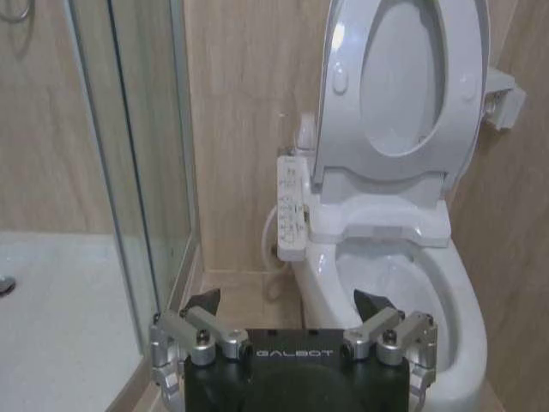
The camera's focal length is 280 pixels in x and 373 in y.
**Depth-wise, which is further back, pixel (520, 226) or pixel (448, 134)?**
Pixel (520, 226).

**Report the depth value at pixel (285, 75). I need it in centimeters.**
Around 94.6 cm.

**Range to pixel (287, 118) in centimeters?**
Around 100.2 cm.

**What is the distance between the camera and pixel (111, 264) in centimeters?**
Around 111.9 cm.

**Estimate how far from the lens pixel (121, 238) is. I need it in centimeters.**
Around 62.5 cm.

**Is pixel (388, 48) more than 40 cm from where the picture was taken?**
Yes.

